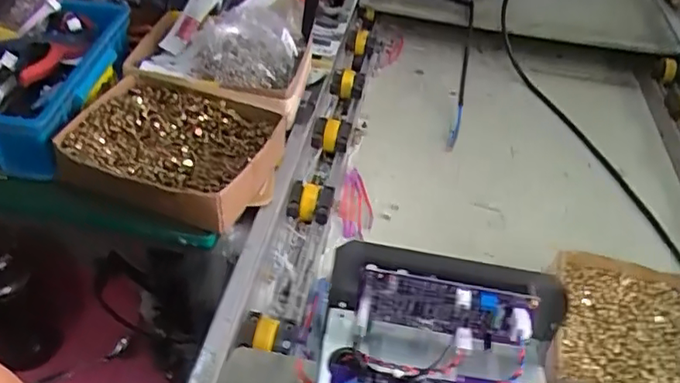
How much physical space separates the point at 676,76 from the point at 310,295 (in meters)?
0.794

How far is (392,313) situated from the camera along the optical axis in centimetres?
40.6

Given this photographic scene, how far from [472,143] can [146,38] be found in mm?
740

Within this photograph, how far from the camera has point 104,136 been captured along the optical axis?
27.33 inches

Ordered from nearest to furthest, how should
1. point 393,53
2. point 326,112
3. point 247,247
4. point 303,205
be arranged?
point 247,247 → point 303,205 → point 326,112 → point 393,53

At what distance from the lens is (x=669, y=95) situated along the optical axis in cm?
100.9

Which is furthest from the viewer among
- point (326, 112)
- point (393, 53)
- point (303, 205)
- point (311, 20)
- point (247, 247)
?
point (393, 53)

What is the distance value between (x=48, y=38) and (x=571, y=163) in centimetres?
81.5

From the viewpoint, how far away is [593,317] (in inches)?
26.51

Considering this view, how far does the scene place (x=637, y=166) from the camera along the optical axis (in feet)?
3.429

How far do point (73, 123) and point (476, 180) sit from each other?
95.1 cm

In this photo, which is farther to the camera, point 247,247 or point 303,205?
point 303,205

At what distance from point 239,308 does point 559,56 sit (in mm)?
841

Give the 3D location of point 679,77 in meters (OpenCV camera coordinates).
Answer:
(0.603, -0.203, 1.059)

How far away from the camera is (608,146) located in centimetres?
105.4

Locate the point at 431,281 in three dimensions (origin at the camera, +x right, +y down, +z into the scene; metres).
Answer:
(0.058, 0.057, 0.379)

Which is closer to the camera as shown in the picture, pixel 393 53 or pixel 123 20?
pixel 123 20

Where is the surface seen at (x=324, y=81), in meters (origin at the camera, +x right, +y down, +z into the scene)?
(-0.027, -0.187, 1.017)

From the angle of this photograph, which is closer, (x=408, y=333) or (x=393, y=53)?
(x=408, y=333)

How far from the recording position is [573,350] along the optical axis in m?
0.627

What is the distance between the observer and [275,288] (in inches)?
25.96

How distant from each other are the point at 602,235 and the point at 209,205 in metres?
0.803

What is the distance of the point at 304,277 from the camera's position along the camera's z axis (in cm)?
67.7
